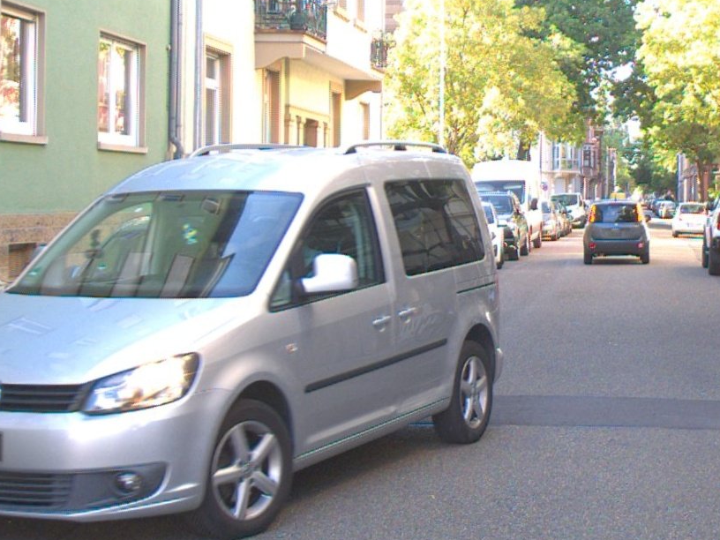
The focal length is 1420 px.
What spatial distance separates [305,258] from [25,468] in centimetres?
235

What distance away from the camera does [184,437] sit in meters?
6.39

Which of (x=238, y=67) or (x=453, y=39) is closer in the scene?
(x=238, y=67)

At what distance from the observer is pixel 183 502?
6.40 metres

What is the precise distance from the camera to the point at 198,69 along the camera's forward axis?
78.6 ft

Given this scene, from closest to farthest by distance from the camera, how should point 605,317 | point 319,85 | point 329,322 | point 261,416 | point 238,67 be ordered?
point 261,416, point 329,322, point 605,317, point 238,67, point 319,85

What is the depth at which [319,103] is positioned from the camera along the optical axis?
33.5 meters

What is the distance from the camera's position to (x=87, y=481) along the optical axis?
6.35 m

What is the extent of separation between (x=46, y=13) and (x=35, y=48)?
458mm

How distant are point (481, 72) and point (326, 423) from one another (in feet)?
171

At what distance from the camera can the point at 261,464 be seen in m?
6.74

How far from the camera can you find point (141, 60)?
2223cm

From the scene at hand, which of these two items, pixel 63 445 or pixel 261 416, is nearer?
pixel 63 445

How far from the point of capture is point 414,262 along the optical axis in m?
8.19

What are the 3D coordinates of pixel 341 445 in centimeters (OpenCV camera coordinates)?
(-9, 86, 741)

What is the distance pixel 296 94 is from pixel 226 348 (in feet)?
82.1

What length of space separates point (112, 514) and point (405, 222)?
2437mm

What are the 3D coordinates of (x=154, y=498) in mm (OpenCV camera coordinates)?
(-886, 947, 6339)

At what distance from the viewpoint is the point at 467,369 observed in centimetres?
905

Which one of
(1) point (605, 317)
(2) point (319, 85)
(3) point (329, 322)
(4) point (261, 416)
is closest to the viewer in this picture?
(4) point (261, 416)

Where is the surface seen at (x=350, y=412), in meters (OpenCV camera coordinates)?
(-0.04, 0.71, 7.49)

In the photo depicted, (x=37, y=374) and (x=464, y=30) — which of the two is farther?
(x=464, y=30)

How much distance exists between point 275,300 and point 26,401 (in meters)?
1.26
